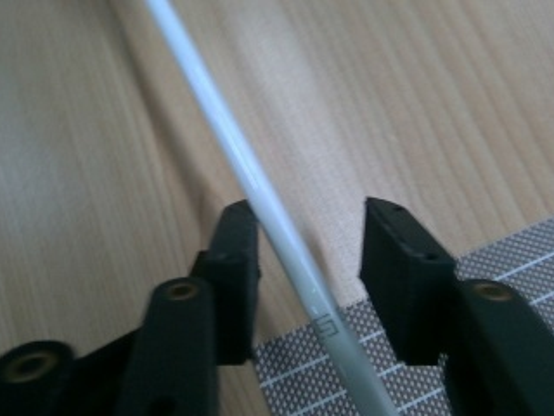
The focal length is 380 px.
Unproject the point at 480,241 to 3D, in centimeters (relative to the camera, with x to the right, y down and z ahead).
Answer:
(7.7, 1.3, 14.1)

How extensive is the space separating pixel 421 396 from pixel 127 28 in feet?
0.580

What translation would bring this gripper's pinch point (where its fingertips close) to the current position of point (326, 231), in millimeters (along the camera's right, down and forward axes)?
(9, 0, 27)

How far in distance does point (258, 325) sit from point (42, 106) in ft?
0.377

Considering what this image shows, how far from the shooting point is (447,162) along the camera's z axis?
0.483 feet

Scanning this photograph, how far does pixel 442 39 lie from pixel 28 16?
0.555 feet

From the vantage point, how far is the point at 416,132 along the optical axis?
0.488ft

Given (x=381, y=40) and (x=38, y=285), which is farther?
(x=381, y=40)

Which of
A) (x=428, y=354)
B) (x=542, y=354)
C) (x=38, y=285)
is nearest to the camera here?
(x=542, y=354)

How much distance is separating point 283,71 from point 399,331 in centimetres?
11.0

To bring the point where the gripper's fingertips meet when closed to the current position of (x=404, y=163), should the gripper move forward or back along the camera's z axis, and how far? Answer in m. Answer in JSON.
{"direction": "forward", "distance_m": 0.034}

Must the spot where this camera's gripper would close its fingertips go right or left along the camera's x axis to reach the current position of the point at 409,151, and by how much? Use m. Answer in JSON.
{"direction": "right", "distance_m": 0.043}

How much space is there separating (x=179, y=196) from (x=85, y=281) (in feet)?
0.143

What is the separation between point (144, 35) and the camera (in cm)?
15.0

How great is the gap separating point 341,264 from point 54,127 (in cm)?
11.9

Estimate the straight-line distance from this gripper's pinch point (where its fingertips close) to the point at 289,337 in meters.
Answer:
0.041

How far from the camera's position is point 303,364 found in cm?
12.8

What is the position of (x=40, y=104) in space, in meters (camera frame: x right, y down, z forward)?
(-0.090, -0.039, 0.142)

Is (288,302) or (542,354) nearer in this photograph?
(542,354)

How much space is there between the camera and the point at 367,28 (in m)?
0.157

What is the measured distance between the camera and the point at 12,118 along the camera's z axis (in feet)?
0.459

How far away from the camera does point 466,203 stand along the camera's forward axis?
0.144 metres

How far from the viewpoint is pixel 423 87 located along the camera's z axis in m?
0.153

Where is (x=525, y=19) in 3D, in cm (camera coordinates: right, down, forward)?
(10.8, -8.2, 16.2)

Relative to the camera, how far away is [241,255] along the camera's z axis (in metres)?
0.076

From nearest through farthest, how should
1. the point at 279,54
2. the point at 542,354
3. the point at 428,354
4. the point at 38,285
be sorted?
1. the point at 542,354
2. the point at 428,354
3. the point at 38,285
4. the point at 279,54

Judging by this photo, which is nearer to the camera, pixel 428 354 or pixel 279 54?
pixel 428 354
